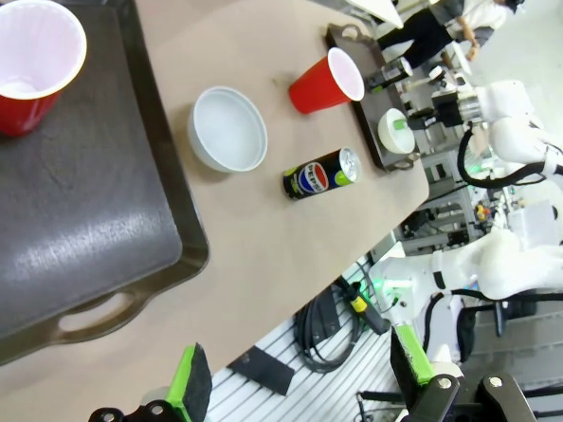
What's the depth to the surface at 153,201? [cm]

36.5 cm

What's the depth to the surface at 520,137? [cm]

62.2 cm

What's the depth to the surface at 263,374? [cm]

58.0 cm

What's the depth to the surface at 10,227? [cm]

24.5 cm

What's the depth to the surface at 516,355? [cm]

243.3 cm

